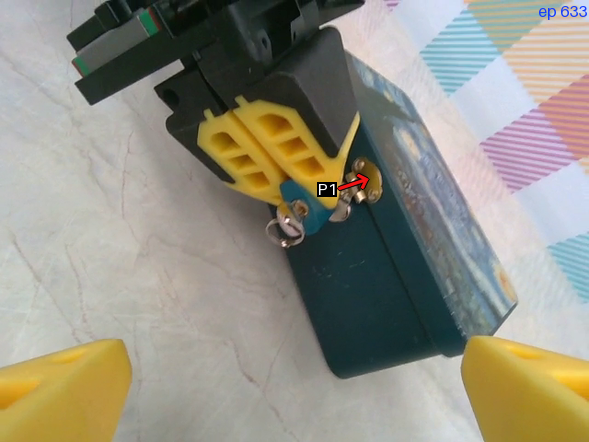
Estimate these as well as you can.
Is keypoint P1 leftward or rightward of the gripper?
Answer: Right
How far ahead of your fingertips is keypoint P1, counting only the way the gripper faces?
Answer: Around 0.098m
